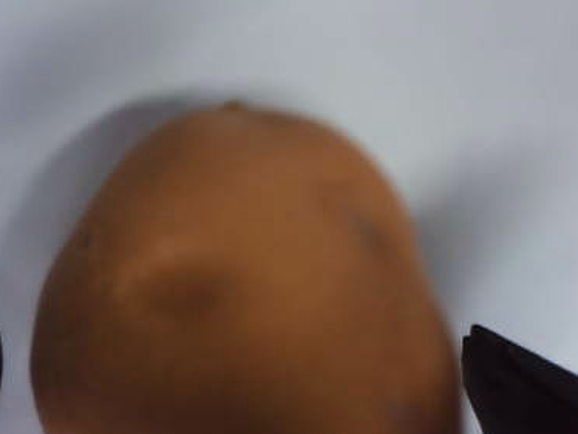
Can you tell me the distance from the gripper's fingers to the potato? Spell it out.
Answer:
one inch
